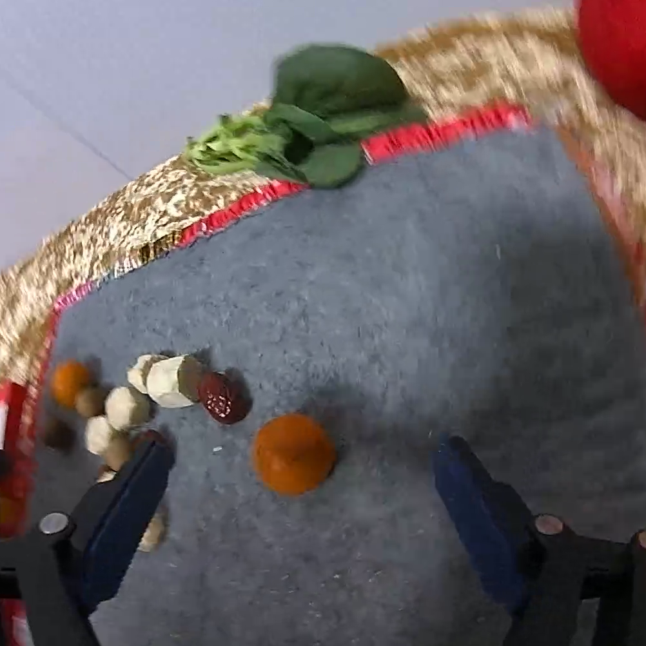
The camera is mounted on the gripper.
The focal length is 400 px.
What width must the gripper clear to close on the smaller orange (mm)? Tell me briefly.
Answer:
Somewhere near 34 mm.
